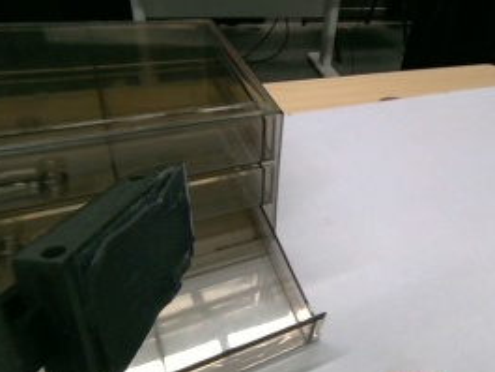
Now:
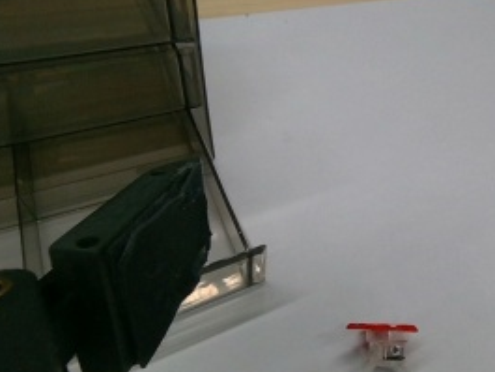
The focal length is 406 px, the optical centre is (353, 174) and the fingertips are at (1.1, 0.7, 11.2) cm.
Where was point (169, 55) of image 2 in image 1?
[256, 170]
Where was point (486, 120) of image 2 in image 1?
[491, 205]
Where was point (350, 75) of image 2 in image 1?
[376, 167]
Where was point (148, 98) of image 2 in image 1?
[237, 199]
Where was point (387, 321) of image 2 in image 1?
out of view
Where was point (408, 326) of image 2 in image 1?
out of view
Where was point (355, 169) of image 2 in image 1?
[386, 247]
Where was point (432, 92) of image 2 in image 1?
[445, 181]
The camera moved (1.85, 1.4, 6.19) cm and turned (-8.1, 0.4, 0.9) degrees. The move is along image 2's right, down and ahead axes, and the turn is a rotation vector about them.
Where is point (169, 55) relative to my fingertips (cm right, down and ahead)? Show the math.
Match in image 1: (256, 170)
Lens distortion: small
With the camera's turn undone = (256, 170) rotated by (8.1, -0.4, -0.9) degrees = (251, 114)
Parallax in x = 251 - 169 = 82 px
Pixels from centre = 251 - 353 = -102 px
Depth = (focal length × move right - pixels from centre × move ahead) / parallax = (406 × 1.85 - (-102) × 6.19) / 82 = (751.1 - (-631.38)) / 82 = 1382.48 / 82 = 16.9 cm
Right of the camera = (x - centre x) × depth / focal length = (169 - 353) × 16.9 / 406 = -7.7 cm
Down from the camera = (y - centre y) × depth / focal length = (55 - 174) × 16.9 / 406 = -5.0 cm
Offset = (right, down, depth) - fingertips = (-7.7, -5.0, 16.9) - (1.1, 0.7, 11.2) = (-8.8, -5.7, 5.7) cm
Between the fingers? no
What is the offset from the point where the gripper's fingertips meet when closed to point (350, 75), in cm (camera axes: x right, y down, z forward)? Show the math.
Match in image 1: (376, 167)
Lens distortion: small
With the camera's turn undone = (376, 167) rotated by (8.1, -0.4, -0.9) degrees = (373, 109)
Parallax in y = 109 - 75 = 34 px
Pixels from centre = 109 - 174 = -65 px
Depth = (focal length × move down - pixels from centre × move ahead) / parallax = (406 × 1.4 - (-65) × 6.19) / 34 = (568.4 - (-402.35)) / 34 = 970.75 / 34 = 28.6 cm
Right of the camera = (x - centre x) × depth / focal length = (350 - 353) × 28.6 / 406 = -0.2 cm
Down from the camera = (y - centre y) × depth / focal length = (75 - 174) × 28.6 / 406 = -7.0 cm
Offset = (right, down, depth) - fingertips = (-0.2, -7.0, 28.6) - (1.1, 0.7, 11.2) = (-1.3, -7.7, 17.4) cm
Between the fingers? no
